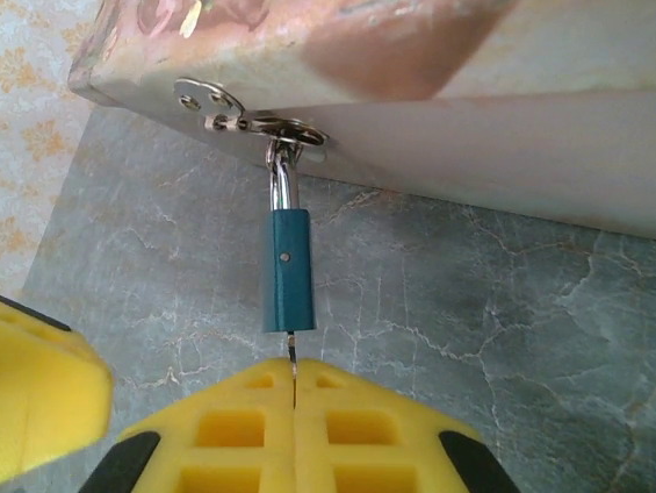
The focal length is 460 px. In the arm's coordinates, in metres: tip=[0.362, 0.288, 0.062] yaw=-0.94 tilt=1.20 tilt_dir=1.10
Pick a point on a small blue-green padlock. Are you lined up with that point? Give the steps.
Small blue-green padlock: at (288, 270)
Where the gripper would land, going straight down: (424, 399)
Error right in the image ~ 0.011 m, after correcting for the viewing angle (in raw pixels, the point is left of the landing spot)
Error up in the image ~ 0.018 m
Image right, in the arm's axes = (cos(yaw), sin(yaw)) = (cos(-0.94), sin(-0.94)) = (0.590, -0.808)
Image up, in the arm's axes = (-sin(yaw), cos(yaw)) = (0.808, 0.590)
Move = error right * image right + error up * image up = 0.011 * (0.590, -0.808) + 0.018 * (0.808, 0.590) = (0.021, 0.002) m
Goal = tip + move = (0.362, 0.288) + (0.021, 0.002) = (0.383, 0.290) m
Length of the move = sqrt(0.021**2 + 0.002**2) = 0.021 m
Lined up (within 0.02 m)? 0.021 >= 0.02, so no
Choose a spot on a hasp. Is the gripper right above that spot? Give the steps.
Hasp: at (252, 121)
Where the gripper would land, going straight down: (424, 399)
Error right in the image ~ 0.012 m, after correcting for the viewing angle (in raw pixels, the point is left of the landing spot)
Error up in the image ~ 0.048 m
Image right, in the arm's axes = (cos(yaw), sin(yaw)) = (cos(-0.94), sin(-0.94)) = (0.590, -0.808)
Image up, in the arm's axes = (-sin(yaw), cos(yaw)) = (0.808, 0.590)
Move = error right * image right + error up * image up = 0.012 * (0.590, -0.808) + 0.048 * (0.808, 0.590) = (0.046, 0.019) m
Goal = tip + move = (0.362, 0.288) + (0.046, 0.019) = (0.408, 0.307) m
Length of the move = sqrt(0.046**2 + 0.019**2) = 0.050 m
Lined up (within 0.02 m)? 0.050 >= 0.02, so no
